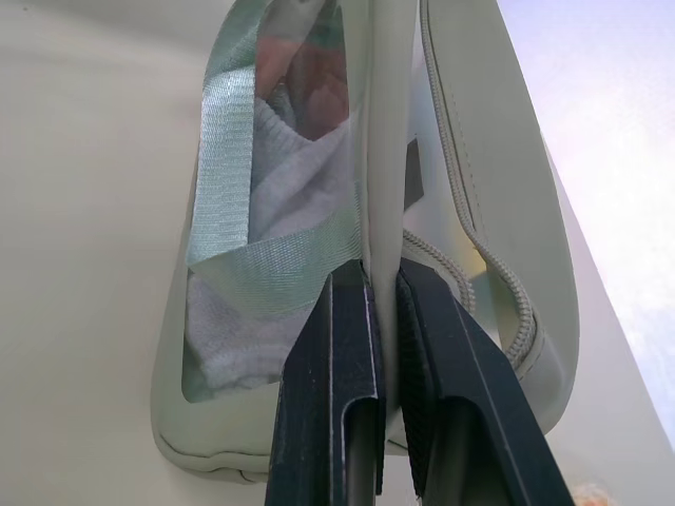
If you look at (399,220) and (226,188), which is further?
(226,188)

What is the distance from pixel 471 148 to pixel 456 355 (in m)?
0.079

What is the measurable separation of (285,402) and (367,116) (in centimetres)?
5.9

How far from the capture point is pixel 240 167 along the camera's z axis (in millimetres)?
161

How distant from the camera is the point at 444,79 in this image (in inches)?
4.97

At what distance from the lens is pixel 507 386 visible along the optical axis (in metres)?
0.060

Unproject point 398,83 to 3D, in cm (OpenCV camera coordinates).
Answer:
(1.4, -3.6, 8.9)

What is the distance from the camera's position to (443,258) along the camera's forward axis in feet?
0.317

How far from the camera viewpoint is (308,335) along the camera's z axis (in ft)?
0.223

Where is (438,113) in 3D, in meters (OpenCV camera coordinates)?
(0.032, -0.042, 0.124)

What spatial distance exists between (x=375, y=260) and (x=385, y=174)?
0.018 metres

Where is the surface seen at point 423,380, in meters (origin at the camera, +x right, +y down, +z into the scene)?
(0.014, 0.019, 0.062)

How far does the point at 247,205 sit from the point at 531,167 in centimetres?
10.0

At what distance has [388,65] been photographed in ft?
0.292

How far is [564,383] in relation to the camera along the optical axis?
9.9 centimetres

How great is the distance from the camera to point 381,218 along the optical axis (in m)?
0.083

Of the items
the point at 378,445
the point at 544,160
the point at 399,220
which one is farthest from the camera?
the point at 544,160

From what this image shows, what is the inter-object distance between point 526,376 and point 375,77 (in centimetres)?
7.4

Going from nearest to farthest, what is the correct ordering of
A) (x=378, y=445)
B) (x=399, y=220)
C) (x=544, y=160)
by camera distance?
(x=378, y=445), (x=399, y=220), (x=544, y=160)

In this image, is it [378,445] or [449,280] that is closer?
[378,445]

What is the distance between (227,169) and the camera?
16.1 cm

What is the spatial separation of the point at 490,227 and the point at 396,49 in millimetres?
53
